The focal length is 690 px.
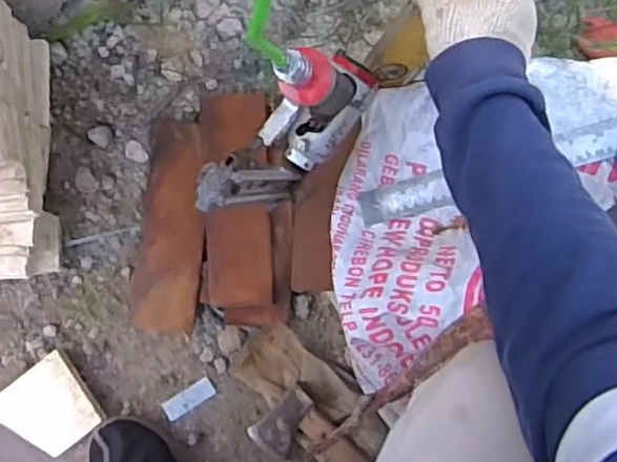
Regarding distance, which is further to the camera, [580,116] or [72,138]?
[72,138]

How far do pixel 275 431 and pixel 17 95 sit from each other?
454 mm

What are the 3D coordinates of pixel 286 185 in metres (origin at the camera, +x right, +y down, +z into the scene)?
(-0.022, -0.046, 0.689)

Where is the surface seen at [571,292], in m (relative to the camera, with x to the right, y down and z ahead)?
(0.159, 0.037, 0.414)

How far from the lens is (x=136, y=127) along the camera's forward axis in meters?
0.84

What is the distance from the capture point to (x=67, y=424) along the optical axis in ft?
2.57

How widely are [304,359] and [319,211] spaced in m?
0.17

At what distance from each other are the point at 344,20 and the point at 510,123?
0.40 metres

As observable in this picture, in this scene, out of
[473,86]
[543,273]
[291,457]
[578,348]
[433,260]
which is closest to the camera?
[578,348]

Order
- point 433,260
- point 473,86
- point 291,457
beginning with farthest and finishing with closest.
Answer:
point 291,457 > point 433,260 > point 473,86

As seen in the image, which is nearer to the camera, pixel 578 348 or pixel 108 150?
pixel 578 348

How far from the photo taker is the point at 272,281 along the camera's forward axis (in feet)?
2.63

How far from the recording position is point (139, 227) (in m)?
0.83

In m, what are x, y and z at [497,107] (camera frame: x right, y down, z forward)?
(0.141, -0.092, 0.510)

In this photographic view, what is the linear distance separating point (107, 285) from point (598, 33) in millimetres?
641

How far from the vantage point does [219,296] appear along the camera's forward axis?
0.81 meters

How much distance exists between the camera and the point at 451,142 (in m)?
0.54

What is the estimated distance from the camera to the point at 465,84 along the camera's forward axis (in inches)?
20.76

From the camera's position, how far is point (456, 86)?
0.54 m

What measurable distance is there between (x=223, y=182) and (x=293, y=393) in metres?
0.36

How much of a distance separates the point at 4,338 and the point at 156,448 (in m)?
0.23

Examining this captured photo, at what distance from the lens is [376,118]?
0.75m

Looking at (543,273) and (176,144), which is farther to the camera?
(176,144)
